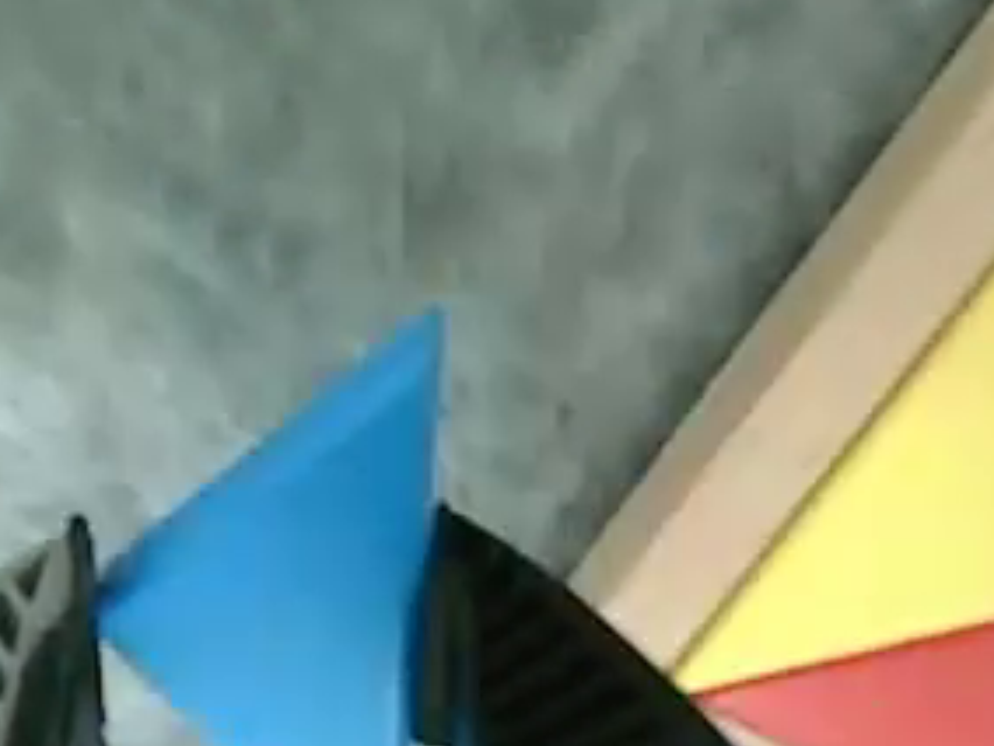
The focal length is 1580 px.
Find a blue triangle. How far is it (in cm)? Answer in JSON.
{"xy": [306, 600], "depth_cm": 12.5}
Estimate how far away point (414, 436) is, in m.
0.12
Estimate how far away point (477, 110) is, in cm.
14.1
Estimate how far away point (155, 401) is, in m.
0.15
